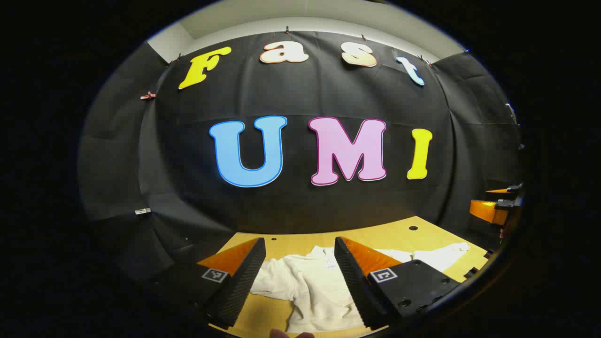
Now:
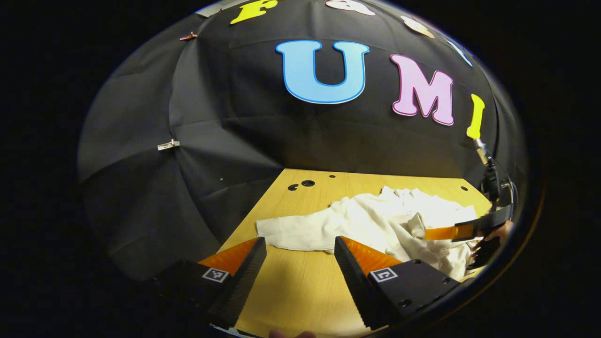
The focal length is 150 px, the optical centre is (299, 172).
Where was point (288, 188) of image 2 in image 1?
hidden
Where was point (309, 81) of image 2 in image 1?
[236, 167]
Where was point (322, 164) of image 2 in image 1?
[264, 229]
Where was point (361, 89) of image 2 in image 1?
[279, 169]
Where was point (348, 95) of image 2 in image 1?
[269, 177]
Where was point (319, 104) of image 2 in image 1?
[247, 187]
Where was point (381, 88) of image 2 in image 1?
[301, 160]
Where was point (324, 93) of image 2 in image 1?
[249, 178]
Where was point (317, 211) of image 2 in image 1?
hidden
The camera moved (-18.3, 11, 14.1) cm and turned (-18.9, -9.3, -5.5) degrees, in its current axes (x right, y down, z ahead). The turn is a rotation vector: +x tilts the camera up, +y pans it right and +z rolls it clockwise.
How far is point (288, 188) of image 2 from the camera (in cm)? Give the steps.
Match in image 1: hidden, so can't triangulate
Depth by eye ≈ 56.0 cm
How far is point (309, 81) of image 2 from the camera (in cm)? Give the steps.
Match in image 1: (236, 167)
Lens distortion: too large to triangulate
Depth by eye ≈ 42.9 cm
